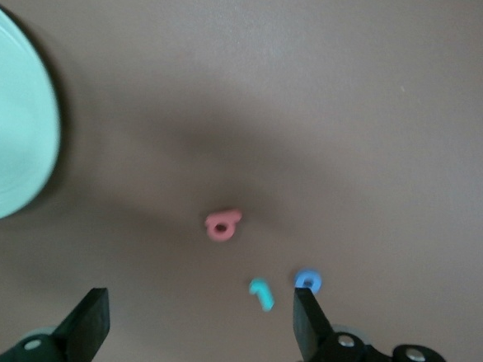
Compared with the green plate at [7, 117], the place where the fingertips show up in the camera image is lower.
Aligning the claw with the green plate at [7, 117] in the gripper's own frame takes 0.17 m to the left and 0.10 m up.
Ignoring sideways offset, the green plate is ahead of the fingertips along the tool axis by 0.11 m.
